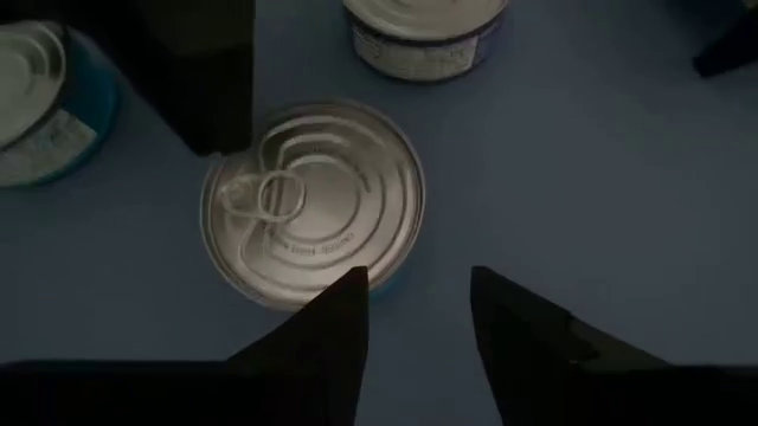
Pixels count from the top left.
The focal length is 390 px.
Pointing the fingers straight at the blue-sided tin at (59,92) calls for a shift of 15.3 cm left and 4.7 cm up.
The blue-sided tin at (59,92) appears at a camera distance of 16.9 cm.
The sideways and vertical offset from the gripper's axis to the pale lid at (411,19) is 0.3 cm right and 7.8 cm up.
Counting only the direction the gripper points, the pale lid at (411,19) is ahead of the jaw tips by 9.7 cm.
